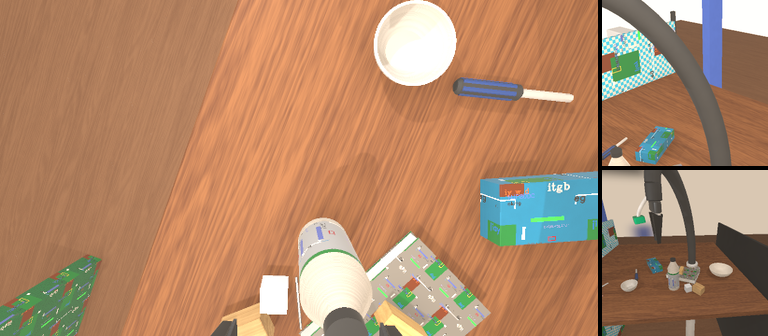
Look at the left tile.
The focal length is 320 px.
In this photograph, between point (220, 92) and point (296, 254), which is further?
point (296, 254)

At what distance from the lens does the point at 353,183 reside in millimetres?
390

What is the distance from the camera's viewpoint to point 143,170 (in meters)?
1.324

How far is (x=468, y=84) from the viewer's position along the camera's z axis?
1.176 ft

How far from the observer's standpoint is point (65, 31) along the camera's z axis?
1.253 metres

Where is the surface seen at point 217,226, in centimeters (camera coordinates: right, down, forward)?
(-10.0, 7.4, 39.5)

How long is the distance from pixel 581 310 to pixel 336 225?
0.347 metres

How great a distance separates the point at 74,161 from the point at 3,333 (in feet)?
2.119

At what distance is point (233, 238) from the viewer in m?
0.397

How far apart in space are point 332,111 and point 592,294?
41.4cm

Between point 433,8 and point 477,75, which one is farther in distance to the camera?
point 477,75

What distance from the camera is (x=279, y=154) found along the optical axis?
38.5cm

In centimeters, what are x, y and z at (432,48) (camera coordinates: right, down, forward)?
(15.3, -13.6, 36.2)

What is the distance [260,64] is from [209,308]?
311 mm

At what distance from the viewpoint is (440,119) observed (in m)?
0.382

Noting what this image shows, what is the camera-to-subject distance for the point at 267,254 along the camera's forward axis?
400 millimetres

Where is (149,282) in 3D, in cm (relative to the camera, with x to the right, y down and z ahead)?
(-18.9, 14.5, 40.2)

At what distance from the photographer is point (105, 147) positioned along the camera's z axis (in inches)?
51.59

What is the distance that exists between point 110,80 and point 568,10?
1.418 m

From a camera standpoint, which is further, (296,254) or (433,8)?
(296,254)

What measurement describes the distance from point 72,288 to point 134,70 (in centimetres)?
87.5
